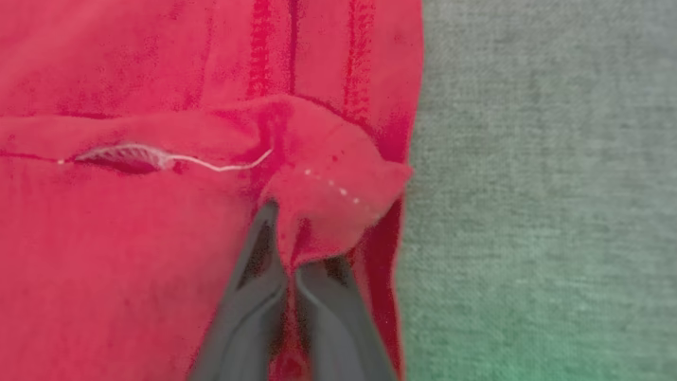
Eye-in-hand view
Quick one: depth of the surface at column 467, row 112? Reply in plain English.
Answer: Measured from the camera, the surface at column 467, row 112 is 4.3 inches away.
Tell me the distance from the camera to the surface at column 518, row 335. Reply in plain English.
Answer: Along the camera's viewing axis, the surface at column 518, row 335 is 3.9 inches out.
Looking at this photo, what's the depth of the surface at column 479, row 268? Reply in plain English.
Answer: In this image, the depth of the surface at column 479, row 268 is roughly 4.0 inches.
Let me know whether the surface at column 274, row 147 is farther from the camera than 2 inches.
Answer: Yes
